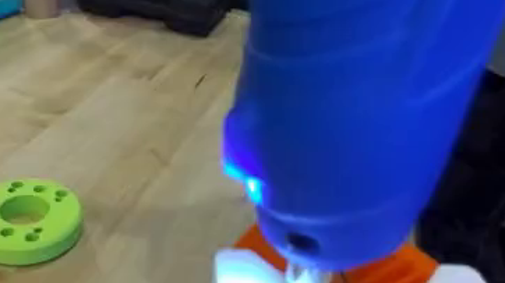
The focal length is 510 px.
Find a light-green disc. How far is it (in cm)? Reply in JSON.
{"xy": [23, 222], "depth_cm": 41.1}
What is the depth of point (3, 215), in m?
0.405
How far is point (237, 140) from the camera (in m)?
0.135
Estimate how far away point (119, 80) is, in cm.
66.9
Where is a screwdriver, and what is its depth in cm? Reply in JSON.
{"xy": [363, 82], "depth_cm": 11.2}
